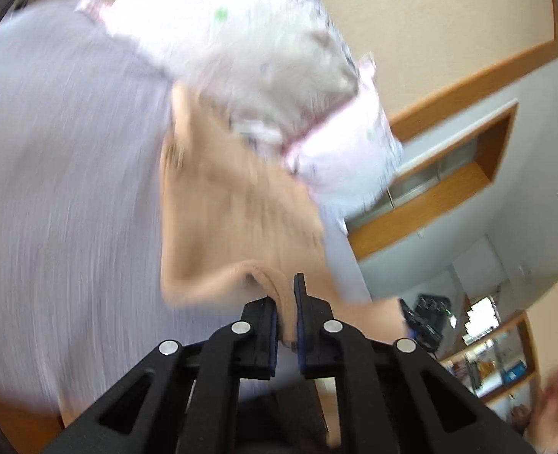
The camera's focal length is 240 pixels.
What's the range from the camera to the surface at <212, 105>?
~0.358 m

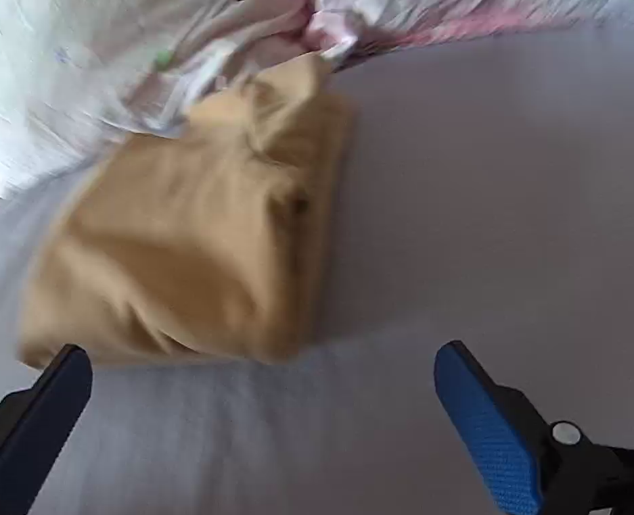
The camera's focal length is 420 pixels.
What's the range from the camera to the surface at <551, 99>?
~0.269 m

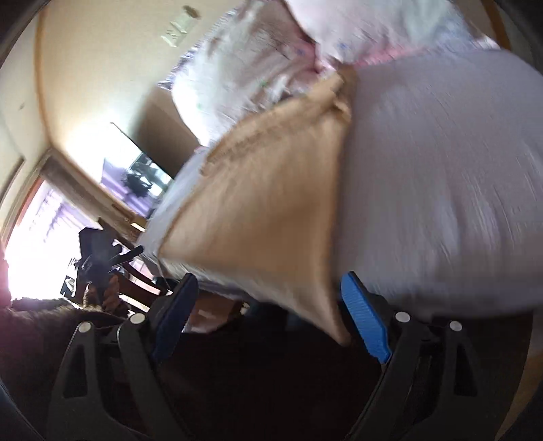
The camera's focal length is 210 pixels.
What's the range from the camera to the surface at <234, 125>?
~0.571 m

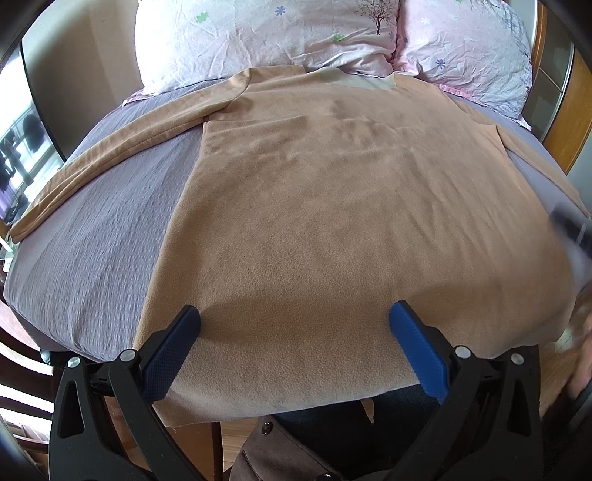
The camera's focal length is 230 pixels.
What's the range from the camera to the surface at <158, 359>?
~0.063 m

